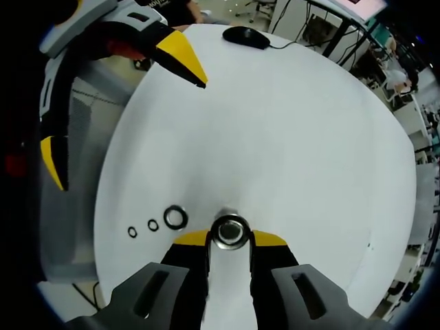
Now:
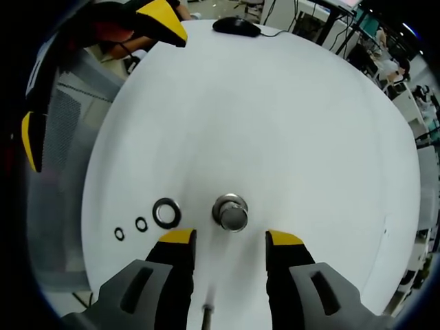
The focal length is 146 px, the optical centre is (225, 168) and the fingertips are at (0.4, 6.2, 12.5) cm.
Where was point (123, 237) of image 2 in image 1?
[136, 234]
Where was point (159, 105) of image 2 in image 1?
[169, 120]
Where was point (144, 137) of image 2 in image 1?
[156, 149]
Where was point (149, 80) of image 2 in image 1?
[160, 92]
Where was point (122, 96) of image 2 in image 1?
[133, 105]
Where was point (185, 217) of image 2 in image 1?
[191, 221]
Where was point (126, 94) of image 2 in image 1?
[137, 104]
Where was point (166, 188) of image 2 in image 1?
[176, 196]
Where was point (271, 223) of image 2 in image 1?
[259, 224]
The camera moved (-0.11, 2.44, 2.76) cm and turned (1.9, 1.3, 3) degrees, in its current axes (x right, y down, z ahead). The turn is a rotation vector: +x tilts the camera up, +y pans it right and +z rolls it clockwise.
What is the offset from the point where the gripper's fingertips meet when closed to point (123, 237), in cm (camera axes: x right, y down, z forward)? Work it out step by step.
Same point in image 1: (136, 234)
Lens distortion: too large to triangulate
Estimated depth ≈ 14.0 cm
Right of the camera ≈ -13.1 cm
Down from the camera ≈ 8.9 cm
Offset = (right, down, depth) - fingertips = (-13.1, 8.9, 14.0) - (0.4, 6.2, 12.5) = (-13.5, 2.7, 1.5) cm
Would the fingertips close on that exact spot? no
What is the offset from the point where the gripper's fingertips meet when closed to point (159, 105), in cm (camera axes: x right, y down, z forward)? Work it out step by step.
Same point in image 1: (169, 120)
Lens distortion: too large to triangulate
Estimated depth ≈ 17.7 cm
Right of the camera ≈ -9.2 cm
Down from the camera ≈ -8.8 cm
Offset = (right, down, depth) - fingertips = (-9.2, -8.8, 17.7) - (0.4, 6.2, 12.5) = (-9.6, -15.0, 5.2) cm
Would the fingertips close on that exact spot? no
